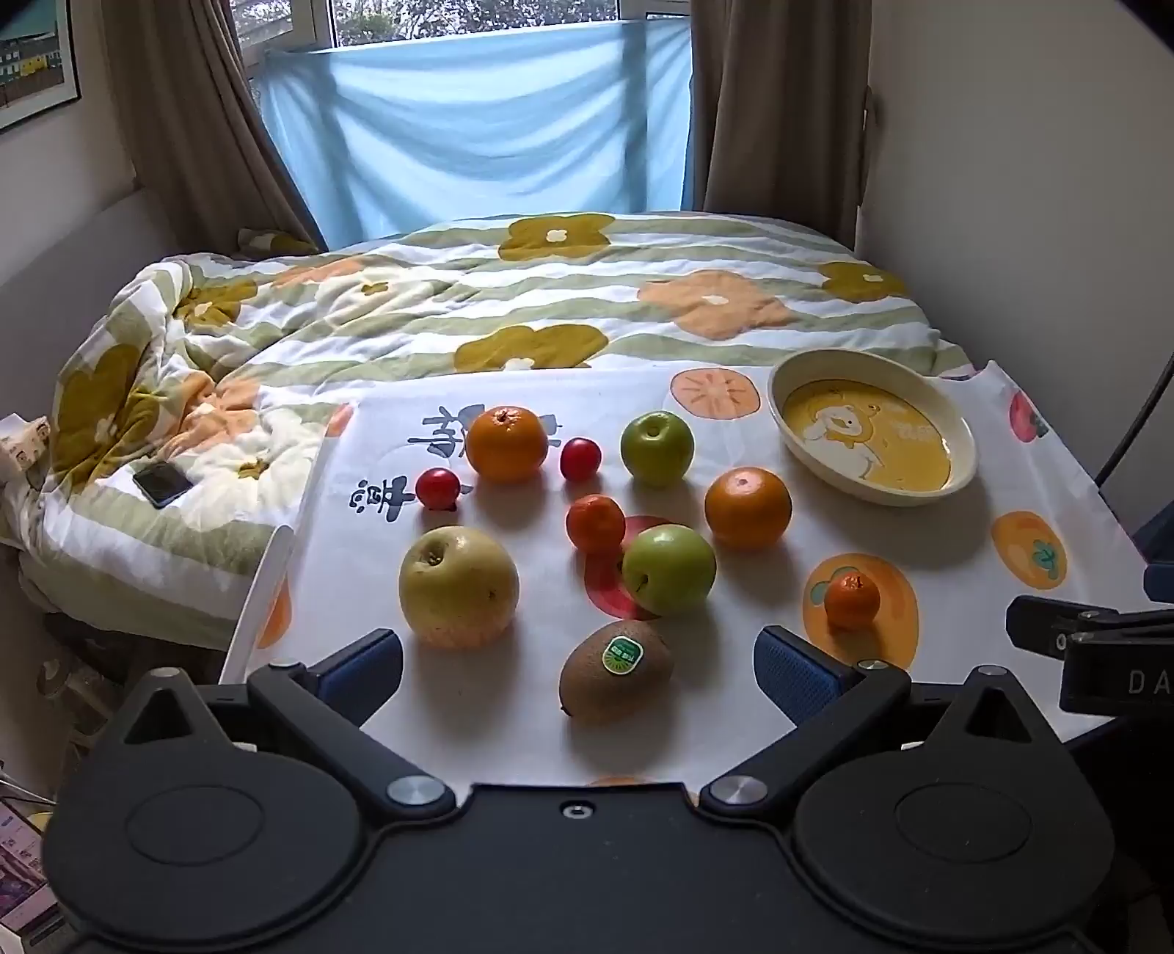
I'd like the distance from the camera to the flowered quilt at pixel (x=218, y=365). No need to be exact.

The flowered quilt at pixel (x=218, y=365) sits about 92 cm away.

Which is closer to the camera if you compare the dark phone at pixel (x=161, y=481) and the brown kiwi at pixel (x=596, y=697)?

The brown kiwi sits closer.

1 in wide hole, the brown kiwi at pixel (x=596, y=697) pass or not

No.

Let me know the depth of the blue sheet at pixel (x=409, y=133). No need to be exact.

It's 131 cm away.

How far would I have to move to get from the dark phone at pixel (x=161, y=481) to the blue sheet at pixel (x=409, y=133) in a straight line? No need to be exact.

My estimate is 126 cm.

